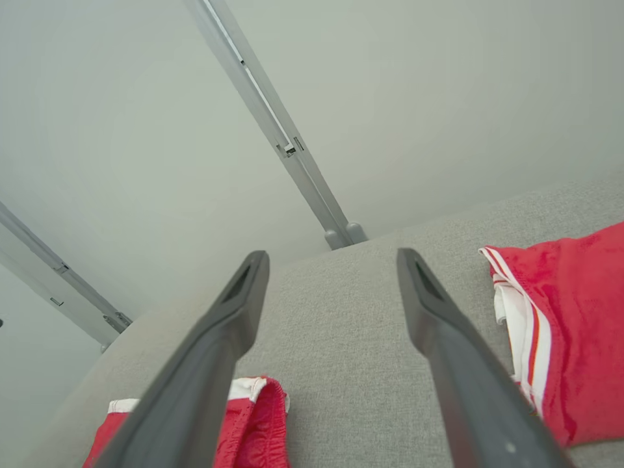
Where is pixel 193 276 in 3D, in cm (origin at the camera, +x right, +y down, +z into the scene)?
(-41.7, 15.1, 113.6)

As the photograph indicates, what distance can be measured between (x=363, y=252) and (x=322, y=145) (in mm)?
365

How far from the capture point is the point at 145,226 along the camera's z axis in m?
1.05

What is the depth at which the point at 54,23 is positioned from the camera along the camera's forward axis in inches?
28.87

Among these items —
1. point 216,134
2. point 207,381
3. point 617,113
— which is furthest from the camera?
point 216,134

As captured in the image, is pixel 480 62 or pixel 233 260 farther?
pixel 233 260

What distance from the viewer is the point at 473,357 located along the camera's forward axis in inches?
2.74

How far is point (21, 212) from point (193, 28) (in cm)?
99.2

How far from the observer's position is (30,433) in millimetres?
855

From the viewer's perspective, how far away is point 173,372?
0.07 meters

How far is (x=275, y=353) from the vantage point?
15.29 inches

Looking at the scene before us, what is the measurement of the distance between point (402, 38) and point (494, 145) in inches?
11.50

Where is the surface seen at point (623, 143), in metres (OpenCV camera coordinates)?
(0.620, -0.181, 0.601)

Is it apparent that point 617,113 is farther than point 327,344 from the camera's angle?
Yes

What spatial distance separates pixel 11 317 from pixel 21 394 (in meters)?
0.21

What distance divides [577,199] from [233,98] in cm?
68.0

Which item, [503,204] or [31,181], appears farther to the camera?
[31,181]

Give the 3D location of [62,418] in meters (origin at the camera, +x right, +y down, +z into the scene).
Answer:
(-0.439, 0.326, 0.556)

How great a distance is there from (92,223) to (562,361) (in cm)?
128.0

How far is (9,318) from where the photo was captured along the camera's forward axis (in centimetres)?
90.0

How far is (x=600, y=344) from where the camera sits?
0.20 metres

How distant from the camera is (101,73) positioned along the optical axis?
0.78 meters

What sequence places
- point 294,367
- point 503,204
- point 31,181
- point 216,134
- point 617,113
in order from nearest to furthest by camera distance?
1. point 294,367
2. point 503,204
3. point 617,113
4. point 216,134
5. point 31,181
